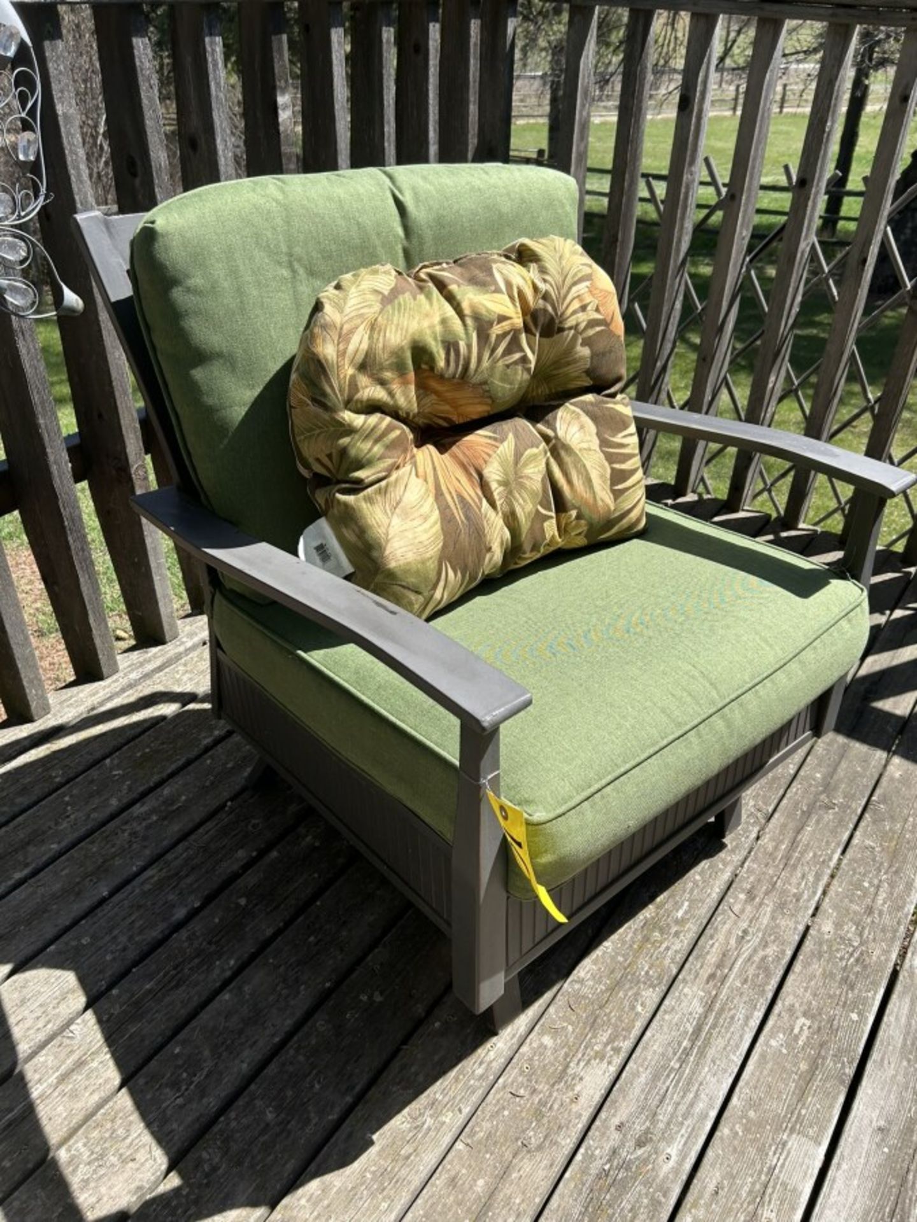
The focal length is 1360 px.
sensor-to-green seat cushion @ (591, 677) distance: 1.6 m
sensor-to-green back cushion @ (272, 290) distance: 1.7 m
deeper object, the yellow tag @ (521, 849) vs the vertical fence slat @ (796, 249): the vertical fence slat
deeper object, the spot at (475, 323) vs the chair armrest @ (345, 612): the spot at (475, 323)
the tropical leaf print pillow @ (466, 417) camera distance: 1.8 m
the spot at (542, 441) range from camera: 1.8 m
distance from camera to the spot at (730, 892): 1.8 m
